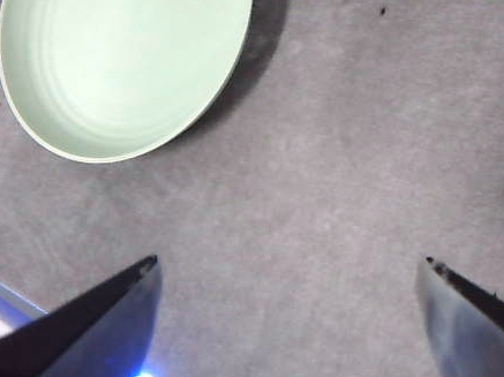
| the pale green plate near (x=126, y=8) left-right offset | left: 11.7 centimeters |
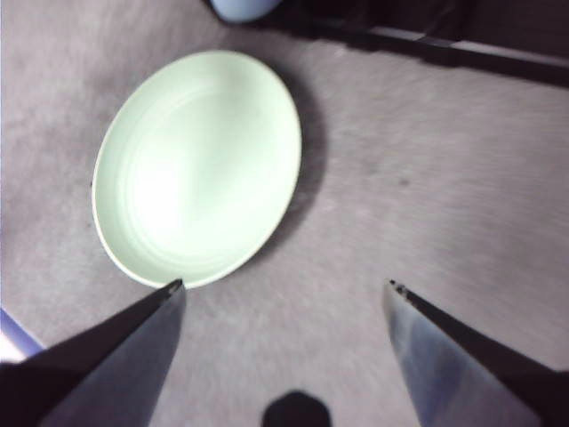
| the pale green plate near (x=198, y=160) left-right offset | left: 8.0 centimeters |
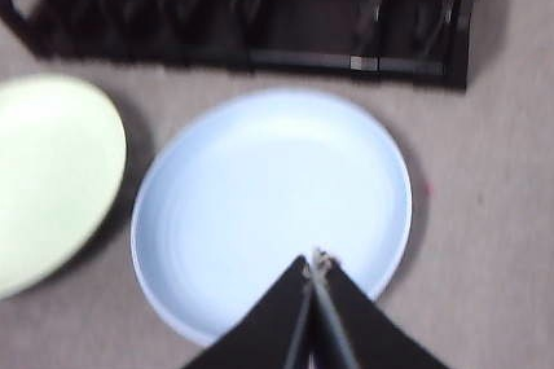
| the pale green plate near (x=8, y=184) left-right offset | left: 25.6 centimeters |
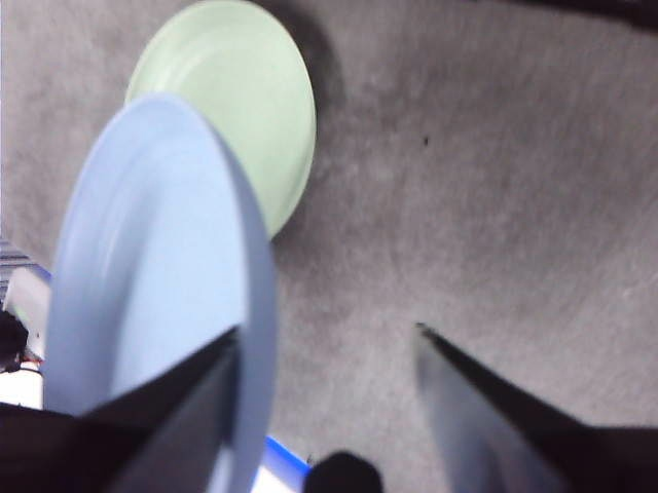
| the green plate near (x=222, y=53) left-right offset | left: 9.3 centimeters |
